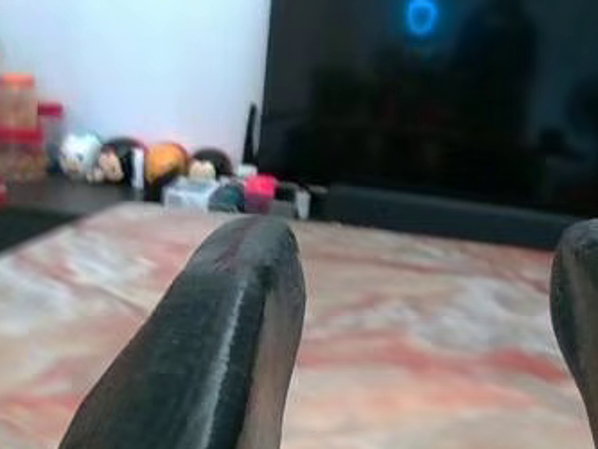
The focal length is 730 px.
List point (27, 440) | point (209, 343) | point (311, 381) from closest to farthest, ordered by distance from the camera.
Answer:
point (209, 343)
point (27, 440)
point (311, 381)

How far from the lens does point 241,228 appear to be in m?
0.093

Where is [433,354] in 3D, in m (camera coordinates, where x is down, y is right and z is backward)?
(0.097, 0.100, -0.528)

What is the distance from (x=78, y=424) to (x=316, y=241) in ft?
2.566

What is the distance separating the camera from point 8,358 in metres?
0.464

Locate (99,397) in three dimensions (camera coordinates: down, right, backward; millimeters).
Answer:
(16, -18, -65)

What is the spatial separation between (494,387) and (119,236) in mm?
455

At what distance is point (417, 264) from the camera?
77.6 centimetres

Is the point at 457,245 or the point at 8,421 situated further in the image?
the point at 457,245

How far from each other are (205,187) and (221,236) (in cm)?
145.1

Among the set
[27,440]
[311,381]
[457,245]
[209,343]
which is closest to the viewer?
[209,343]

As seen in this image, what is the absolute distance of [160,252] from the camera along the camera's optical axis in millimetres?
732

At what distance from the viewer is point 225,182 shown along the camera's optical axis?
5.235ft

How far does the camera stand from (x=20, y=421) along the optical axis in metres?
0.390

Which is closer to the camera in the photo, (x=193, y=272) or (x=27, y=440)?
(x=193, y=272)

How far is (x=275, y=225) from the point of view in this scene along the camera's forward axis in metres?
0.095

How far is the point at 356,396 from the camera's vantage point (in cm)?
45.1

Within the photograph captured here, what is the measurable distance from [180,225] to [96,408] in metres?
0.799

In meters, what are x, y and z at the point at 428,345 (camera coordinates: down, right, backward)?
(0.093, 0.099, -0.547)

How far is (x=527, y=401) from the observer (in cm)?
46.3

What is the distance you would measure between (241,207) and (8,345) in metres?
1.057

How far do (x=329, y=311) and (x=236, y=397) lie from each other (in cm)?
54.4
